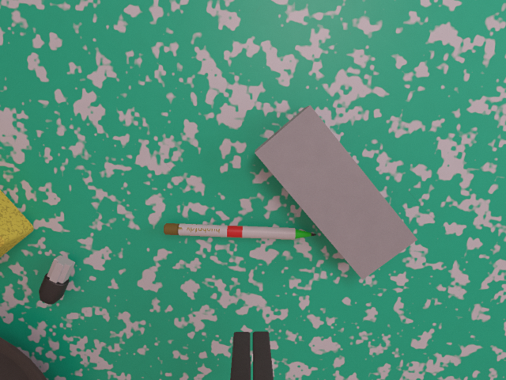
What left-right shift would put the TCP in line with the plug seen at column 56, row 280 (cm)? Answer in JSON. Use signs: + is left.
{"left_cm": 13.3}
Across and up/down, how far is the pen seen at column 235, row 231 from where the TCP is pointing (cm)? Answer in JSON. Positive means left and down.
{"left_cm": 1.0, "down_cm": -1.8}
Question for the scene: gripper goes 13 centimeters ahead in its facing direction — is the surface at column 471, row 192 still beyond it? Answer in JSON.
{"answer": false}
